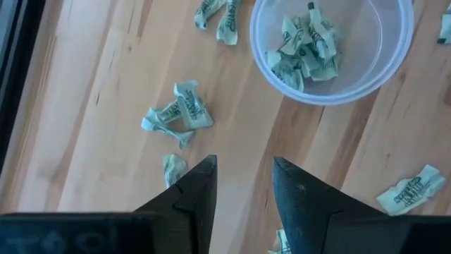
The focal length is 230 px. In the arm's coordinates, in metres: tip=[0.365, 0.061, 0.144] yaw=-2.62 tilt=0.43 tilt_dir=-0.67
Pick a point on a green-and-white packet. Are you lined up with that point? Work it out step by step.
Green-and-white packet: pixel (226, 32)
Where the gripper would land: (258, 152)
Offset right in the image ≈ -0.033 m
Offset up in the image ≈ 0.130 m
Image right, in the arm's axes = (cos(yaw), sin(yaw)) = (cos(-2.62), sin(-2.62)) = (-0.867, -0.498)
Image up, in the arm's axes = (-sin(yaw), cos(yaw)) = (0.498, -0.867)
Move = offset right · image right + offset up · image up = -0.033 · (-0.867, -0.498) + 0.130 · (0.498, -0.867) = (0.093, -0.096) m
Goal = tip + move = (0.365, 0.061) + (0.093, -0.096) = (0.458, -0.035) m
Length of the move = √(0.093² + (-0.096)²) = 0.134 m
Lined up (within 0.02 m)? 0.134 ≥ 0.02, so no
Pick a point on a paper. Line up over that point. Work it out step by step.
Paper: pixel (417, 189)
Where the gripper would land: (258, 152)
Offset right in the image ≈ 0.155 m
Offset up in the image ≈ -0.035 m
Image right, in the arm's axes = (cos(yaw), sin(yaw)) = (cos(-2.62), sin(-2.62)) = (-0.867, -0.498)
Image up, in the arm's axes = (-sin(yaw), cos(yaw)) = (0.498, -0.867)
Move = offset right · image right + offset up · image up = 0.155 · (-0.867, -0.498) + (-0.035) · (0.498, -0.867) = (-0.152, -0.047) m
Goal = tip + move = (0.365, 0.061) + (-0.152, -0.047) = (0.213, 0.014) m
Length of the move = √((-0.152)² + (-0.047)²) = 0.159 m
Lined up before the move (within 0.02 m)? 0.159 ≥ 0.02, so no
